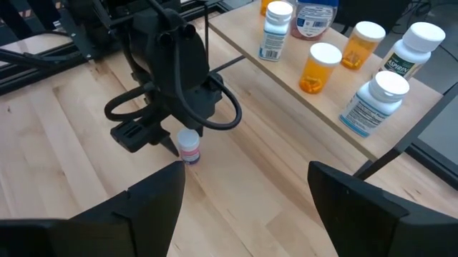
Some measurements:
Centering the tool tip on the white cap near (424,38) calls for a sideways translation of 10 in to the right.
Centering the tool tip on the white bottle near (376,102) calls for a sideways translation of 7 in to the right.
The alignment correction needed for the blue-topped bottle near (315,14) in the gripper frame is 6 in to the right and 4 in up.
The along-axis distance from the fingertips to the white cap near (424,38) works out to 9 in.
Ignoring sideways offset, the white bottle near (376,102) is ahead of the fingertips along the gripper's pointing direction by 7 in.
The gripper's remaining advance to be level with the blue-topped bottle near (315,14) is 14 in.
